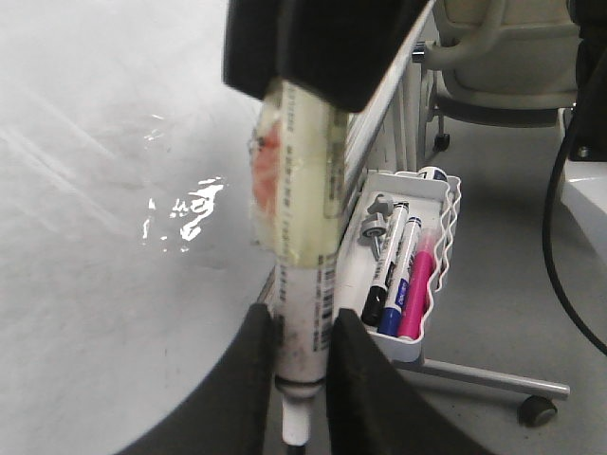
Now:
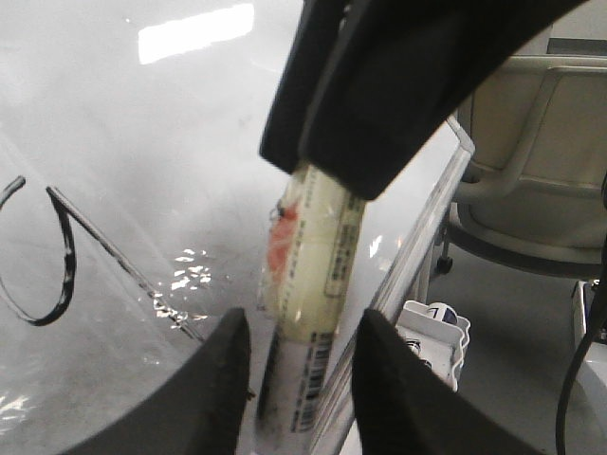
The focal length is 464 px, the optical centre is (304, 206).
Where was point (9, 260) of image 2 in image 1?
out of view
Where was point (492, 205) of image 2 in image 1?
[476, 65]
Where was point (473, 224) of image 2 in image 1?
[461, 90]
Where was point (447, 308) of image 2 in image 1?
[435, 170]
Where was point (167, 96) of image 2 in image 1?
out of view
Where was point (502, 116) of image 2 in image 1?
out of view
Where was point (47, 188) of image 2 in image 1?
out of view
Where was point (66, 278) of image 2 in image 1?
out of view
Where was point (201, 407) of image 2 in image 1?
on the gripper
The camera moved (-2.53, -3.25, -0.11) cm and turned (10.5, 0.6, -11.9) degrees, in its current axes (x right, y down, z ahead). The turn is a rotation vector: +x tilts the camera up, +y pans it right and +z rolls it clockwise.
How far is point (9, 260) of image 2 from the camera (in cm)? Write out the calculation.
Match in image 1: out of view, so can't triangulate
Depth by eye ≈ 15.8 cm
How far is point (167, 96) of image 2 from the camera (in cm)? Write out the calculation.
Match in image 1: out of view, so can't triangulate
Depth by eye ≈ 24.0 cm
